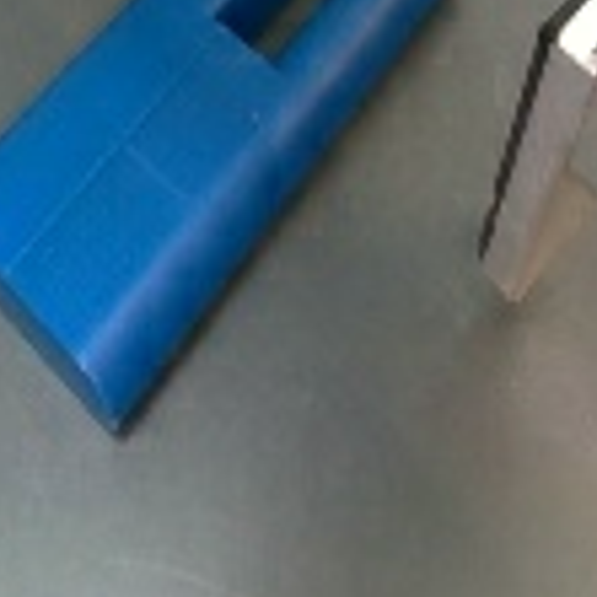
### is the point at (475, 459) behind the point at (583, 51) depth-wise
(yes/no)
Yes.

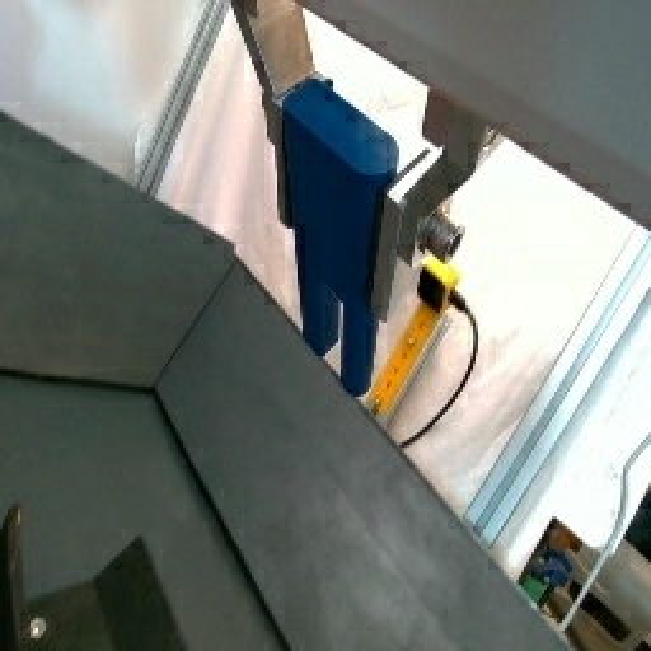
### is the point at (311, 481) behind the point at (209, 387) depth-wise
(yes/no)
No.

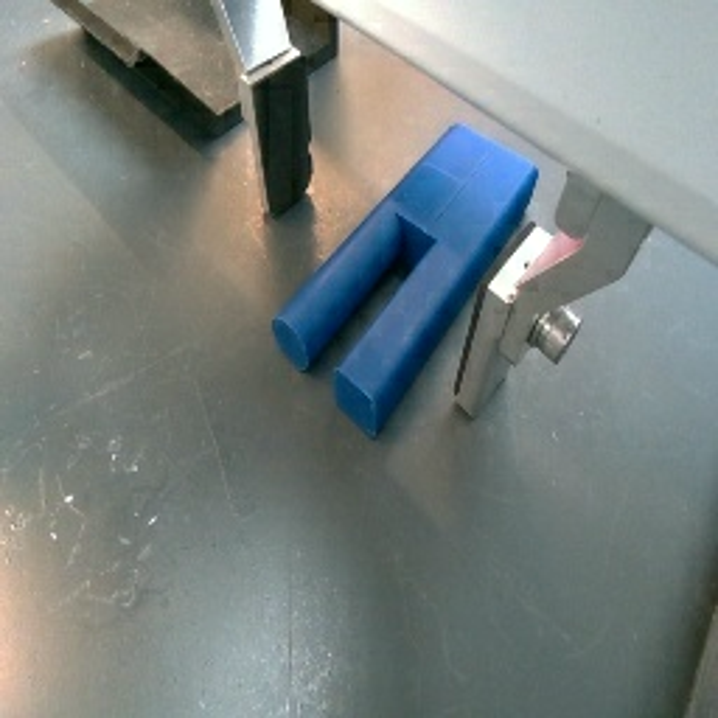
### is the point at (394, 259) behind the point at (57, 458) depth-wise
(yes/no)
Yes.

